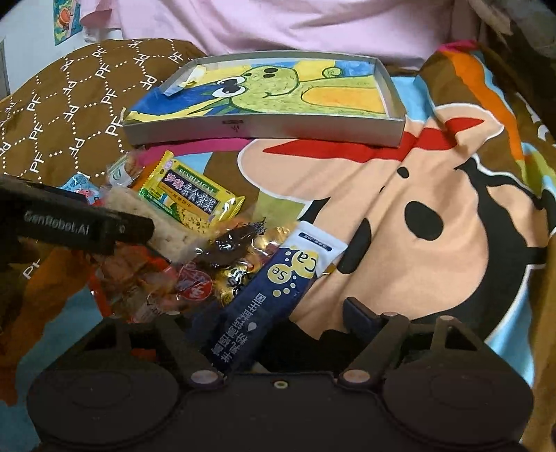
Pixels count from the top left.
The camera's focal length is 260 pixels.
Tell me if the empty grey tray at x=264, y=125 is farther away than the dark blue sachet at x=275, y=295. Format: JSON
Answer:
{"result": true}
Which one is less deep in the scene, point x=147, y=81 or point x=436, y=251? Format: JSON
Answer:
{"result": "point x=436, y=251"}
Which is farther from the spot the photo was taken from, point x=95, y=143 or point x=314, y=227? Format: JSON
Answer:
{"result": "point x=95, y=143"}
Is point x=213, y=357 further away from the camera than point x=294, y=271? Format: JSON
Answer:
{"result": false}
I want to know how far point x=255, y=138 is from the camera. Answer in cm. Format: JSON
Answer:
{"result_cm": 28}
Checking: how far is the empty grey tray at x=264, y=125 from point x=436, y=251? Answer in cm. Format: JSON
Answer:
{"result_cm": 21}
